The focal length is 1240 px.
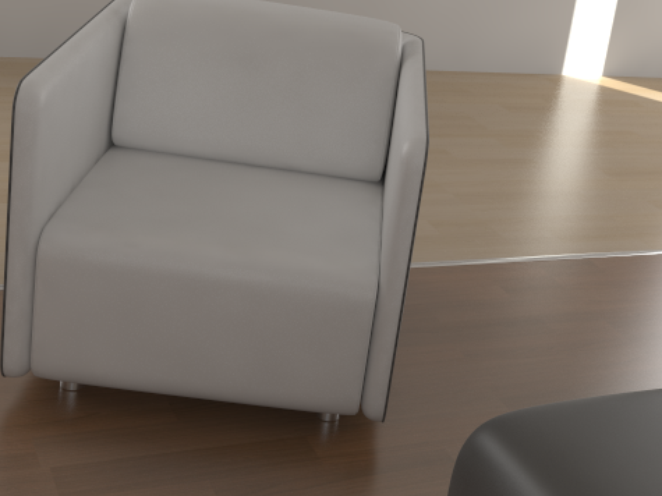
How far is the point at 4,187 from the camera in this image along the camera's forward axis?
11.7 feet

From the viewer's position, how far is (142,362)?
8.08 ft

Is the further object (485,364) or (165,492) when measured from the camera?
(485,364)

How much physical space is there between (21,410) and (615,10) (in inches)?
157

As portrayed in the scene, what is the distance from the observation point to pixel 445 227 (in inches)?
146

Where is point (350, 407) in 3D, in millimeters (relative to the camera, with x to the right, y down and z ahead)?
(41, 316, 2490)

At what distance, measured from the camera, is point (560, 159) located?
4.49 meters

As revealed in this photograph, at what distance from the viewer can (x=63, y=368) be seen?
2482 millimetres

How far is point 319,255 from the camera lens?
7.97 feet

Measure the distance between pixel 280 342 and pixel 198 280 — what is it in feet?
0.65

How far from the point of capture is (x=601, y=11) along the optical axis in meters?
5.66

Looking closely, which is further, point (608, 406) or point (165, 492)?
point (165, 492)

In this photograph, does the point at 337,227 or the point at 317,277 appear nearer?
the point at 317,277

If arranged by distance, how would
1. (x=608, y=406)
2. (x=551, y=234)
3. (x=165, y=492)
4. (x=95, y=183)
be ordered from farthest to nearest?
(x=551, y=234) > (x=95, y=183) > (x=165, y=492) > (x=608, y=406)

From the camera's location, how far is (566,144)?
15.4 ft

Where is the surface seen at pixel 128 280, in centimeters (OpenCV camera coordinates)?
(-38, 6, 240)

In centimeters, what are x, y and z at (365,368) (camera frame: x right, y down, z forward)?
(7, 24, 249)

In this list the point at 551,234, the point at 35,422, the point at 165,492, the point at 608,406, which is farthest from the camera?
the point at 551,234

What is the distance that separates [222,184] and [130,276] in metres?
0.42

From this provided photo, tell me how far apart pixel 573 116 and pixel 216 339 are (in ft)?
9.81

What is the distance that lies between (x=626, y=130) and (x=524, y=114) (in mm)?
427

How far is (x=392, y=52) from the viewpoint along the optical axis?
287cm

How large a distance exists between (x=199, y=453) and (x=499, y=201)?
71.3 inches
